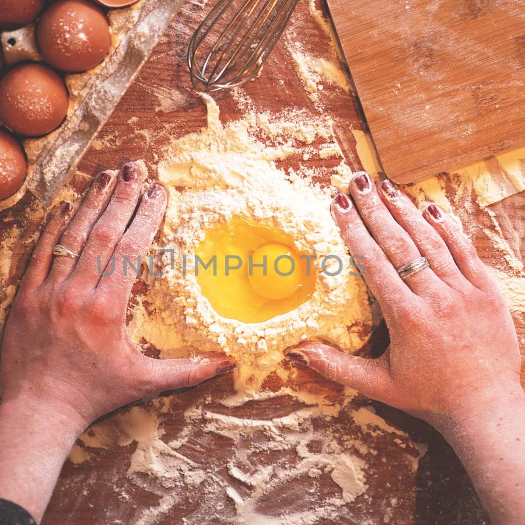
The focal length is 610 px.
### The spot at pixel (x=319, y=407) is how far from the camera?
42.0 cm.

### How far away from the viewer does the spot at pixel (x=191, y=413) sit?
41.7 cm.

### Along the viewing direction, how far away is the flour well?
39.9 cm.

